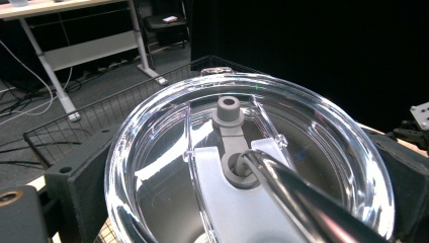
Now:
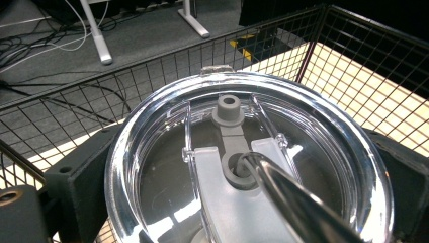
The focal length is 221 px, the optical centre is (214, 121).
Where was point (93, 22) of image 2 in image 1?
[58, 86]
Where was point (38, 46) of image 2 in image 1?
[3, 115]
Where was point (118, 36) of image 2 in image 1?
[84, 95]
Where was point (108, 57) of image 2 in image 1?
[76, 114]
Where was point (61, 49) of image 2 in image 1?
[27, 114]
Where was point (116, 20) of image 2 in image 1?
[81, 82]
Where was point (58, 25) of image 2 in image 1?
[22, 94]
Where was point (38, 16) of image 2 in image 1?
[3, 88]
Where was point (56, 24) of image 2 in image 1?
[20, 93]
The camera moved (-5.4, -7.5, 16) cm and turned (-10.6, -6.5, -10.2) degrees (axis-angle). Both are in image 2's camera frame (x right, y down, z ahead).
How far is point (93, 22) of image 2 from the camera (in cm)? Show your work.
Match in image 1: (58, 86)
Lens distortion: small
With the camera's turn undone = (58, 86) rotated by (10.6, 6.5, 10.2) degrees = (97, 21)
Shift in x = 97 − 93 = 4 px, too small to triangulate
Depth ≈ 155.4 cm
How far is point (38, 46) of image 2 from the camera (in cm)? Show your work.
Match in image 1: (3, 115)
Lens distortion: small
With the camera's turn undone = (3, 115) rotated by (10.6, 6.5, 10.2) degrees = (47, 43)
Shift in x = 47 − 38 = 9 px, too small to triangulate
Depth ≈ 158.1 cm
